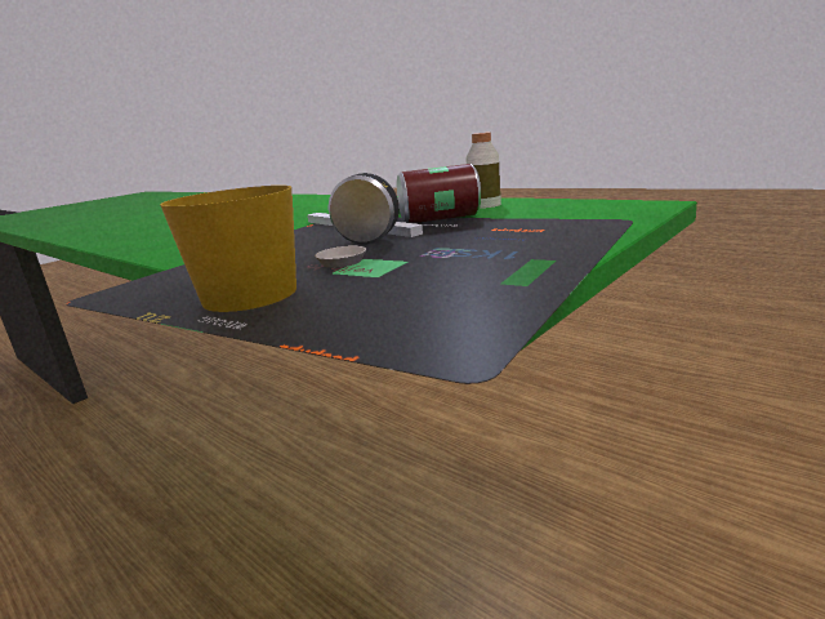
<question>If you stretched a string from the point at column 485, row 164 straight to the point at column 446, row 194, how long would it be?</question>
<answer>12 cm</answer>
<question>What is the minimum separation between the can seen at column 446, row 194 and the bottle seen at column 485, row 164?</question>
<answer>3 cm</answer>
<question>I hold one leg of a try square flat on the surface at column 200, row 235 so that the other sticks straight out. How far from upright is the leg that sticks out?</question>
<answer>83°</answer>
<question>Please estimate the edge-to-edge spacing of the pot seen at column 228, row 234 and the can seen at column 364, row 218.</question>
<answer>14 cm</answer>
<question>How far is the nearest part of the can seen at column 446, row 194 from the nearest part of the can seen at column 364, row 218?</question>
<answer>5 cm</answer>
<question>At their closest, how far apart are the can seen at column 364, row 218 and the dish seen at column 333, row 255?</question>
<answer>5 cm</answer>
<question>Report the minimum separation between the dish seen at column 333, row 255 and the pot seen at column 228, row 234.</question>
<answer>5 cm</answer>
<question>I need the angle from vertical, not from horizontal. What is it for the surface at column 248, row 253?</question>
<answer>8°</answer>
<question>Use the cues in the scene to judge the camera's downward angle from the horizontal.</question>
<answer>20°</answer>
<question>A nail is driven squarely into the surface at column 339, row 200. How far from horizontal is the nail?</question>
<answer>1°</answer>
